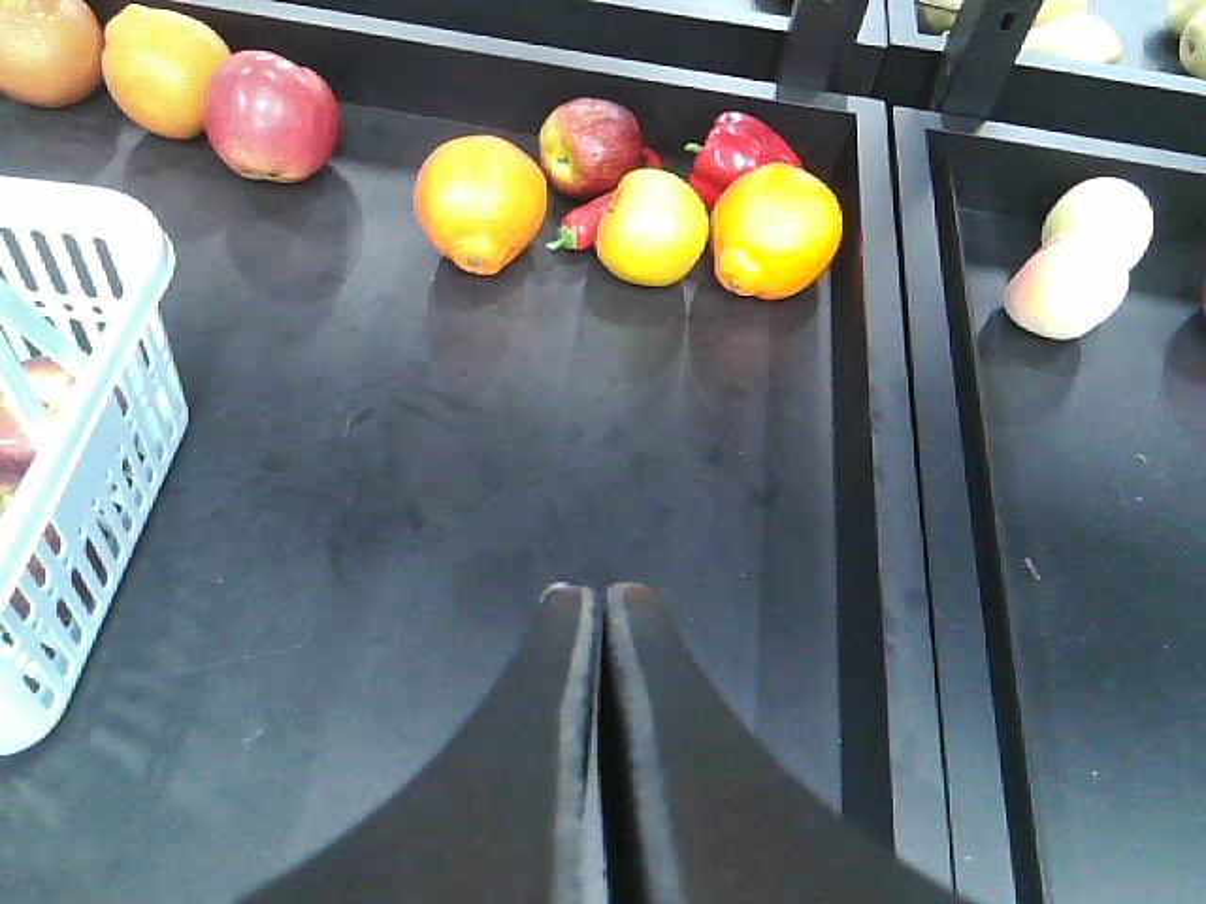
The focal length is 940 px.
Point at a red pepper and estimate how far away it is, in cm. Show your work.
Pixel: (743, 142)
Edges: (692, 171), (776, 132)
Size in pixels = √((776 - 692)² + (171 - 132)²) = 93 px
True size ≈ 7.5 cm
Depth = focal length × true size / size in pixels = 940 × 7.5 / 93 = 75.8 cm
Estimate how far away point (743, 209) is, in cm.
65.0
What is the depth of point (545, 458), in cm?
59.2
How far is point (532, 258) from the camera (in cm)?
70.4
